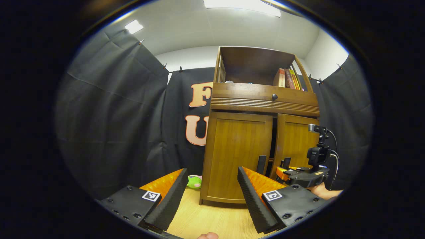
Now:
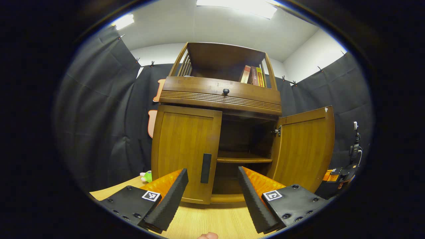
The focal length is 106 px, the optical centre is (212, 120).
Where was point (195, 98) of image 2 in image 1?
[246, 104]
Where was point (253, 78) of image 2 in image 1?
[289, 81]
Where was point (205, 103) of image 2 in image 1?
[256, 108]
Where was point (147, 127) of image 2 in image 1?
[185, 132]
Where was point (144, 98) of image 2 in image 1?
[178, 103]
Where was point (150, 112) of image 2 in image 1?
[187, 117]
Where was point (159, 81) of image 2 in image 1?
[192, 86]
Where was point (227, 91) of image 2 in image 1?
[275, 96]
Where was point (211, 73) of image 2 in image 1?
[245, 76]
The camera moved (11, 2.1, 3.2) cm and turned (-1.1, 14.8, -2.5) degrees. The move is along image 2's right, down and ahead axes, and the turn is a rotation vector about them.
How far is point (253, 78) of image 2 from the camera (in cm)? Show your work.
Same point in image 1: (289, 81)
Lens distortion: too large to triangulate
Depth by eye ≈ 62.9 cm
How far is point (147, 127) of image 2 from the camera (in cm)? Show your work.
Same point in image 1: (185, 132)
Lens distortion: too large to triangulate
Depth by eye ≈ 94.4 cm
